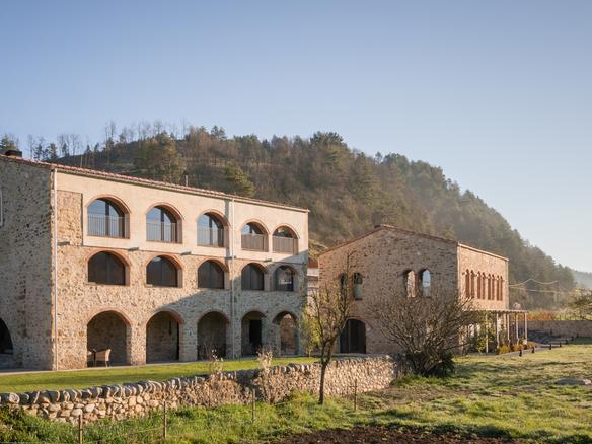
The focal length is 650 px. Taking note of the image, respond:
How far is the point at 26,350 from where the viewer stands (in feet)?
76.3

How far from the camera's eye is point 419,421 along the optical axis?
17.1 m

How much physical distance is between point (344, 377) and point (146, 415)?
9.47 metres

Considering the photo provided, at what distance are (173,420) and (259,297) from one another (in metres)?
16.0

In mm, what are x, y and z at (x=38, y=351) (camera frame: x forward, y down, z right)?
(22840, 4640, -9255)

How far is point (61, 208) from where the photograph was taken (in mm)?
23282

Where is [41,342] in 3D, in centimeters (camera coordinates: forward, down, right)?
(2278, 430, -912)

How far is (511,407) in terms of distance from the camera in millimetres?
18758

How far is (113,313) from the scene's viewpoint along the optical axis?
26370mm

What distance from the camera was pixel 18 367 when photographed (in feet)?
75.3

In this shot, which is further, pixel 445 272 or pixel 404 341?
pixel 445 272

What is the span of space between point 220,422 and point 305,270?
60.4 ft

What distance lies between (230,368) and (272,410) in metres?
5.46

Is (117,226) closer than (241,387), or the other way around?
(241,387)

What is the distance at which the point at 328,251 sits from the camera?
3878cm

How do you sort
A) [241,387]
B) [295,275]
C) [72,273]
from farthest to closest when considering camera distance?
[295,275] > [72,273] > [241,387]

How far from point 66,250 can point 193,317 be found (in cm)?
673

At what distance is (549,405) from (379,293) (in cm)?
1696

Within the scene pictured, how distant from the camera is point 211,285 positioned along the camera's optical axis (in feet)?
97.3

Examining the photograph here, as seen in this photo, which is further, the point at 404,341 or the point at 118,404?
the point at 404,341

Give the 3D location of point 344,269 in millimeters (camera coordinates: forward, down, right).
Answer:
(37255, 2671, 2688)

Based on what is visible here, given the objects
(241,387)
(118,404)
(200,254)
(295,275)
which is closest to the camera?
(118,404)

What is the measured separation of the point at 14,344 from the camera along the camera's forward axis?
2374 centimetres
